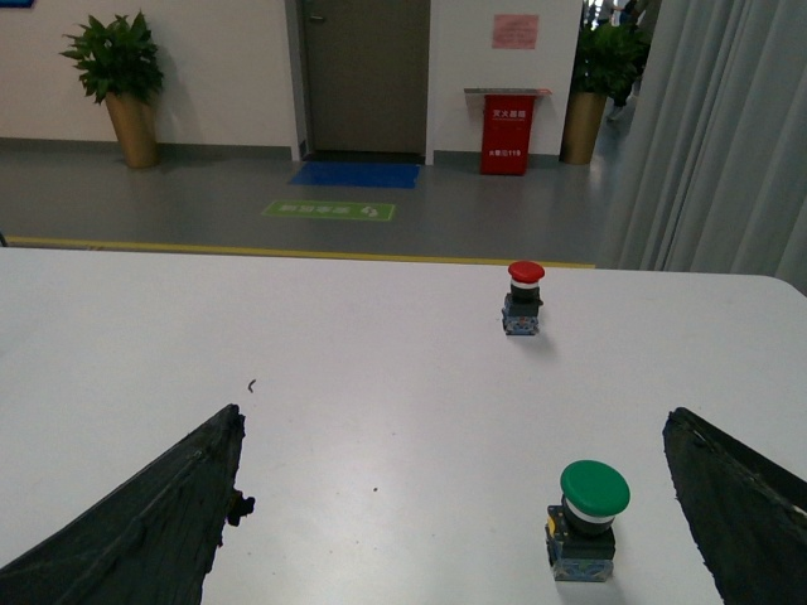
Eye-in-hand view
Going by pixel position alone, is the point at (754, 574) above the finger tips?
no
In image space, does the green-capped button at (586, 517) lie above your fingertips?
no
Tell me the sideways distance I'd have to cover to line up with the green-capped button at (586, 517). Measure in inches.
3.6 inches to the right
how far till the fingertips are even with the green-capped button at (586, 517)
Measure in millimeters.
102 millimeters
